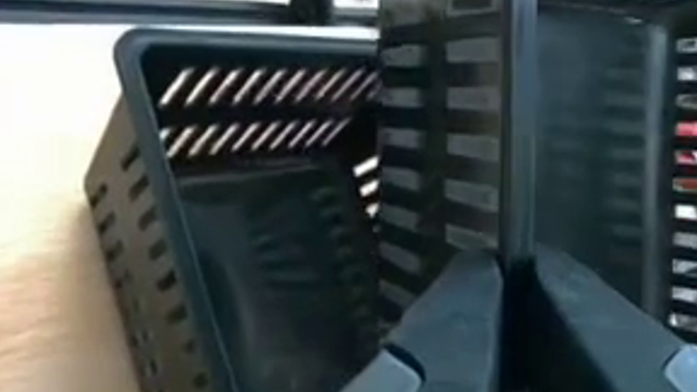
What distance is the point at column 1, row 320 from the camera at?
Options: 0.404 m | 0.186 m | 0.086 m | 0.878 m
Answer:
0.186 m
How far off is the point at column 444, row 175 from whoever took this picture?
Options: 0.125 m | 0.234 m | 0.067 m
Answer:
0.125 m
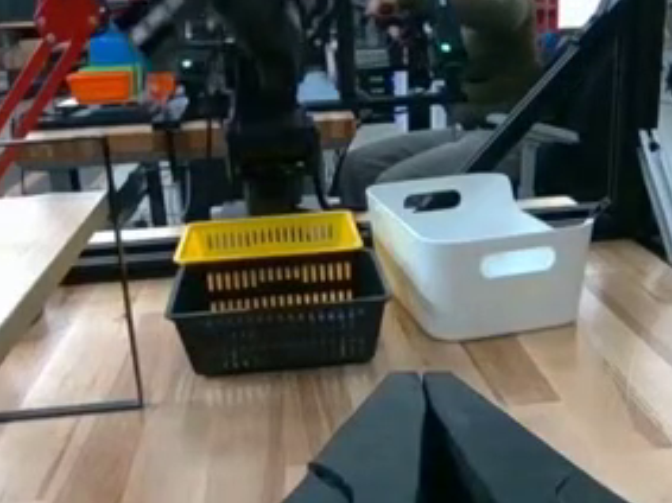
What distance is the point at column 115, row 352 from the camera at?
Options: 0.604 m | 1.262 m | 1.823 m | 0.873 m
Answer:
0.604 m
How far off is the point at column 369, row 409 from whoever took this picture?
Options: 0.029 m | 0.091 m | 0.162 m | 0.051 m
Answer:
0.091 m
